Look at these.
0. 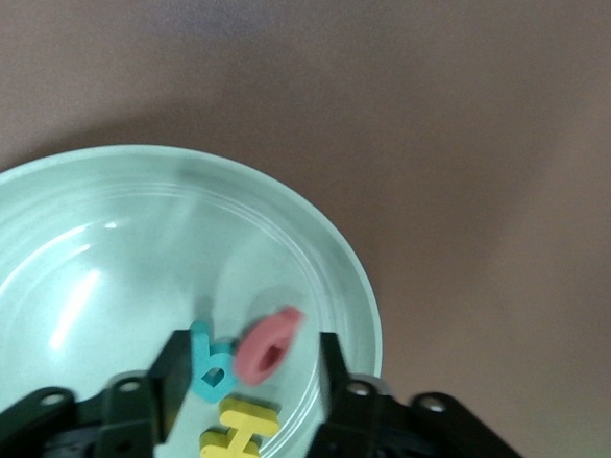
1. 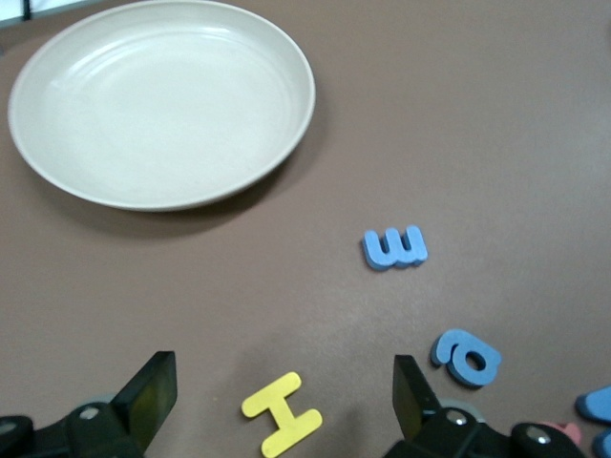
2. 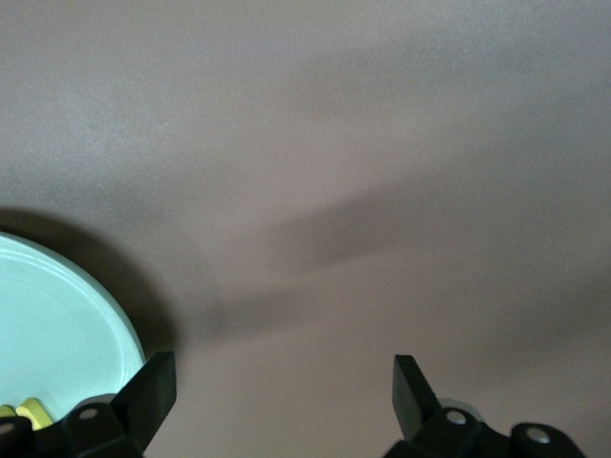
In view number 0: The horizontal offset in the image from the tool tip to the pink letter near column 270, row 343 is 0.6cm right.
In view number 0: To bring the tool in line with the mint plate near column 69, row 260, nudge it left.
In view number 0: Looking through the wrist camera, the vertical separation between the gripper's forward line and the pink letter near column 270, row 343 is 0.5cm up.
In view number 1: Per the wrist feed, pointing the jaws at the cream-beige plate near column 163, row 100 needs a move up.
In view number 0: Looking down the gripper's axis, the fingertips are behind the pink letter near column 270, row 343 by 1.0cm.
